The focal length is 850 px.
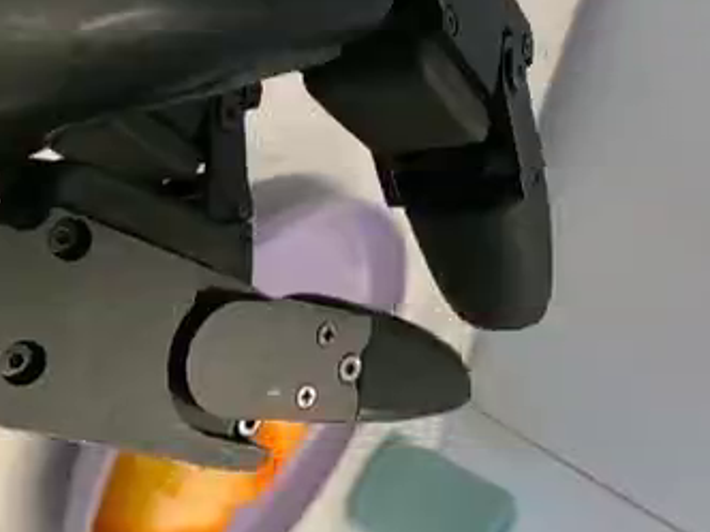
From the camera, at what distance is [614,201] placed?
0.577m

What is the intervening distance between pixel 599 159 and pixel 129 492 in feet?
1.347

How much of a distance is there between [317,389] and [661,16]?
0.492 metres

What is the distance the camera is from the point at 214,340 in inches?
4.04

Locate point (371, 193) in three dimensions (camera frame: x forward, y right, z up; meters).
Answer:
(0.416, 0.008, 0.036)

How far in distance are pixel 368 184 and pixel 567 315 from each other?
271 millimetres

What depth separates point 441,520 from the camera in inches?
21.51

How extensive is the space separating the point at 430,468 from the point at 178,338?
492 mm

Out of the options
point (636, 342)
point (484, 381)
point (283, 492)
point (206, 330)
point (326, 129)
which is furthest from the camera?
point (484, 381)

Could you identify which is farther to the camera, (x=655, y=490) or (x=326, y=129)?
(x=655, y=490)

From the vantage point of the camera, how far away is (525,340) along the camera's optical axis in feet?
2.124

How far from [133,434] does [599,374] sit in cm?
56.1

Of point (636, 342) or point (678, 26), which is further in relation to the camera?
point (636, 342)

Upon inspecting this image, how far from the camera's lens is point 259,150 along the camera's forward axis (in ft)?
1.033

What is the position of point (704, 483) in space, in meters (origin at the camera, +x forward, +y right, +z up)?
(0.588, 0.248, -0.156)

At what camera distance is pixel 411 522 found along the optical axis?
554 millimetres

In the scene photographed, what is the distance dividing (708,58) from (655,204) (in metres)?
0.102

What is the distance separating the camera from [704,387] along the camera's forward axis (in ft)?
1.871

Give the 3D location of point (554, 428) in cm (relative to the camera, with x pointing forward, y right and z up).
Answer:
(65.1, 15.6, -12.6)

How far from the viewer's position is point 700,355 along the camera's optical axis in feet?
1.860

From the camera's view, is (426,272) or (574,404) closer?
(426,272)

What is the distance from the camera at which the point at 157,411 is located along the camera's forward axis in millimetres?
100

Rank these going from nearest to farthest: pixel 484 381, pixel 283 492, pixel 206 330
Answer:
1. pixel 206 330
2. pixel 283 492
3. pixel 484 381
